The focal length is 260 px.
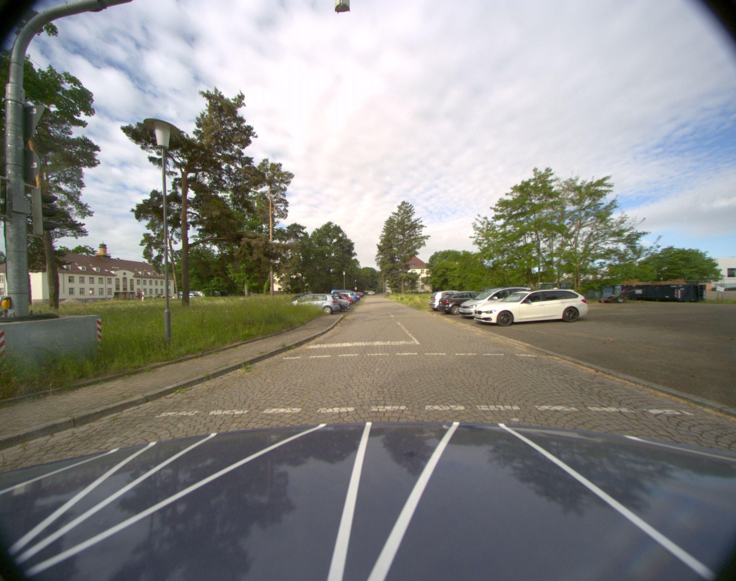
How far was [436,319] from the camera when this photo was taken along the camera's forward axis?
1486 centimetres

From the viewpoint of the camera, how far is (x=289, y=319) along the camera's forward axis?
1090 cm

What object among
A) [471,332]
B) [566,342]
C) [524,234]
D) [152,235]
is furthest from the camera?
[152,235]

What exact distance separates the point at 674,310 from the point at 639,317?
175 inches

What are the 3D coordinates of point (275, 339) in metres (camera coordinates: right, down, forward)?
(-3.26, 1.61, 8.96)

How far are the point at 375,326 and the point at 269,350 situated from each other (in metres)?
5.56

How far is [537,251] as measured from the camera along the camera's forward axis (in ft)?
63.4

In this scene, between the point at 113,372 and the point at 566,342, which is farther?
the point at 566,342

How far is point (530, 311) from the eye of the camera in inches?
418

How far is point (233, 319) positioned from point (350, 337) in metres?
4.49

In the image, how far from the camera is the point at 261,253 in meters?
17.0

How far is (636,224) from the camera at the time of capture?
20.0m

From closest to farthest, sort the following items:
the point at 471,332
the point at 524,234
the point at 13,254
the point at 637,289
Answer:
the point at 13,254 → the point at 471,332 → the point at 524,234 → the point at 637,289

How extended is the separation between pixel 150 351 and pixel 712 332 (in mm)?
15653

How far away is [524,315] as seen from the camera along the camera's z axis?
10610 millimetres

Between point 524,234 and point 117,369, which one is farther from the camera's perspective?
point 524,234

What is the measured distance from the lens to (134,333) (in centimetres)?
631

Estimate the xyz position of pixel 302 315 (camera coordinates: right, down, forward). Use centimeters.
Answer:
(-330, 109, 1271)

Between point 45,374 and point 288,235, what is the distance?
207 ft

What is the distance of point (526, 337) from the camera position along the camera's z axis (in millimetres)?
8767

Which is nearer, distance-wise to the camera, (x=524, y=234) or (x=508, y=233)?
(x=524, y=234)

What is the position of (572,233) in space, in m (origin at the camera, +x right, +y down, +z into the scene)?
(15.90, -4.66, 20.22)

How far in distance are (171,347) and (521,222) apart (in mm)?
22707
